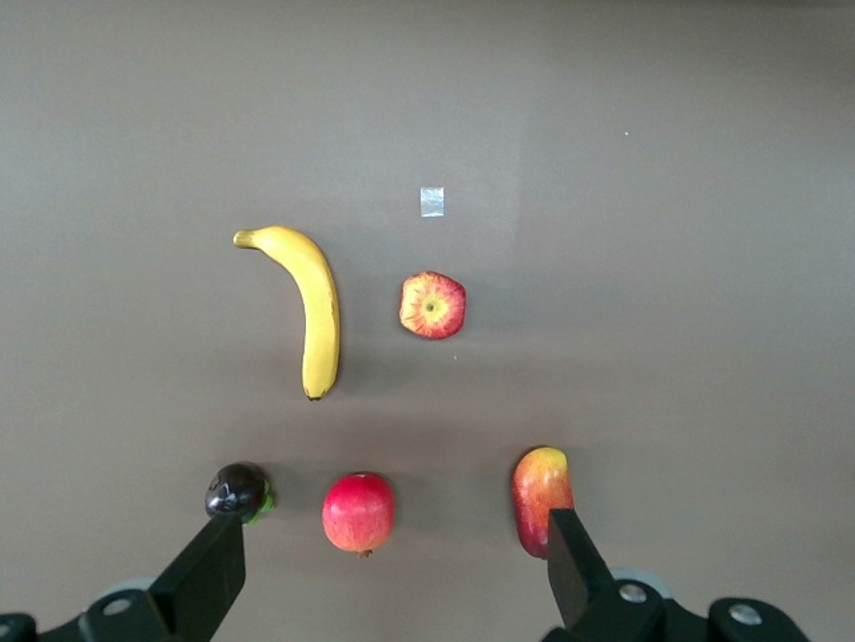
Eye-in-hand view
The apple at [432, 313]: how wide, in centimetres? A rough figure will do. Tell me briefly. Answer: Edge to edge, the apple at [432, 313] spans 6 cm.
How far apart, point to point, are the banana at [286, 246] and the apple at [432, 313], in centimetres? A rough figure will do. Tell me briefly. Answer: The distance of the banana at [286, 246] from the apple at [432, 313] is about 16 cm.
